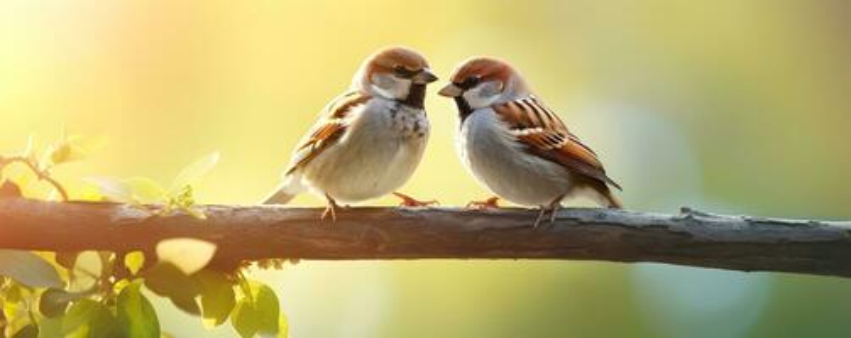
### How about the bird at (520, 142), does it exceed 0.05 m across?
Options: Yes | No
Yes

